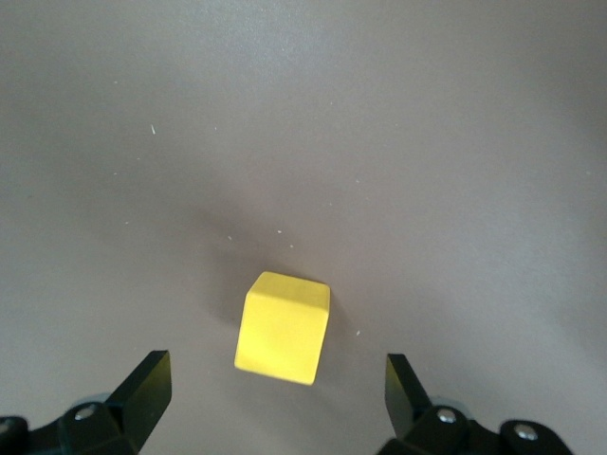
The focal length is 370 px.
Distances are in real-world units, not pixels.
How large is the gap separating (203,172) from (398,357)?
0.570 ft

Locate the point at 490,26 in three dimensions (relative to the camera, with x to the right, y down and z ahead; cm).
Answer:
(11.2, -12.3, 22.1)

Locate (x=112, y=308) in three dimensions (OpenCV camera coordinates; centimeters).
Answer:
(-14.2, 5.9, 26.8)

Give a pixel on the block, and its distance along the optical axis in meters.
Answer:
(283, 327), 0.206 meters

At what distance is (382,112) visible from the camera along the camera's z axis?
233 mm

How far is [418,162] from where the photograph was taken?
0.237 m

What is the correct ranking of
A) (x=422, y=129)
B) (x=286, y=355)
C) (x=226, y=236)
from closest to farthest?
(x=286, y=355) < (x=422, y=129) < (x=226, y=236)

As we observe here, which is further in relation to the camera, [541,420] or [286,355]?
[541,420]

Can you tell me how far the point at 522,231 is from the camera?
23.9 centimetres

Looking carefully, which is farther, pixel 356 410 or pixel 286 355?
pixel 356 410

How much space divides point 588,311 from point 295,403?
213mm

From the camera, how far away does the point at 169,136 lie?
0.245 meters

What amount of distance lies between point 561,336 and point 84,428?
0.280 metres

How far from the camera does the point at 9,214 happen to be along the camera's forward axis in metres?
0.262

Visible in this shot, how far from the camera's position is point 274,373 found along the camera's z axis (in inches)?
8.32

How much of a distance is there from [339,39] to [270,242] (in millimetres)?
137

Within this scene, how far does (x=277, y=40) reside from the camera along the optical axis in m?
0.231

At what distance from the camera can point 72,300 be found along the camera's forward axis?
270mm
